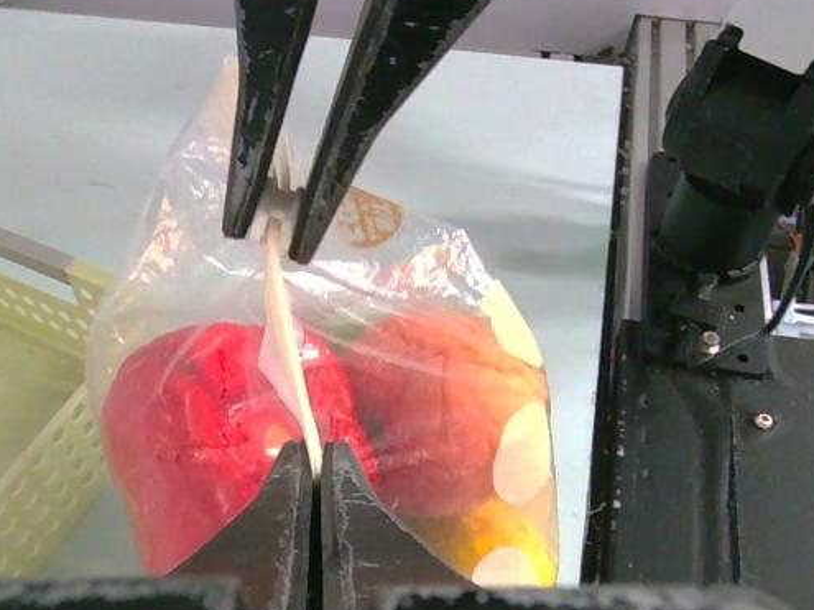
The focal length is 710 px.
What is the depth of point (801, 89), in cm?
33.6
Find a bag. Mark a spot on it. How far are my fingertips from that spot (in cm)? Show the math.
Where the fingertips would meet: pixel (321, 462), depth ≈ 14.9 cm
Bag: pixel (403, 329), depth ≈ 19.3 cm
Forward = object depth - fingertip depth = 19.3 - 14.9 = 4.4 cm
Right of the fingertips ≈ 2.2 cm
Down from the fingertips ≈ -3.0 cm
Total distance = √(forward² + right² + down²) = √(4.4² + 2.2² + (-3.0)²) = 5.8 cm
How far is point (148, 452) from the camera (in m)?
0.17
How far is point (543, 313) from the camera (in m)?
0.46
